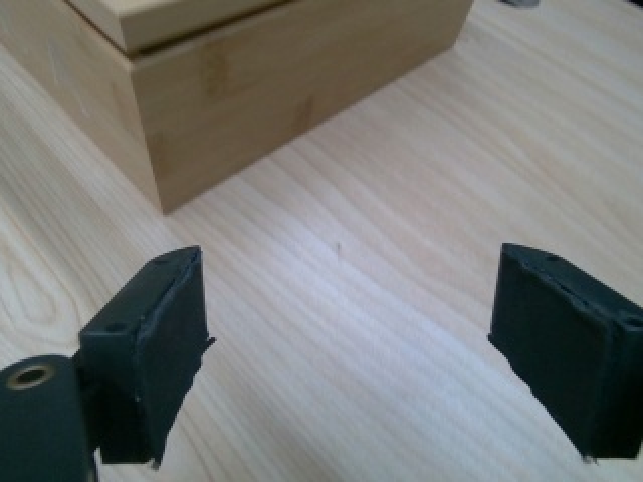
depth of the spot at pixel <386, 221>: 8.1 in
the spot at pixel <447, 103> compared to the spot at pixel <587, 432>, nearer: the spot at pixel <587, 432>
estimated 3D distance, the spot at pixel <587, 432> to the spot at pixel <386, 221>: 5.5 in
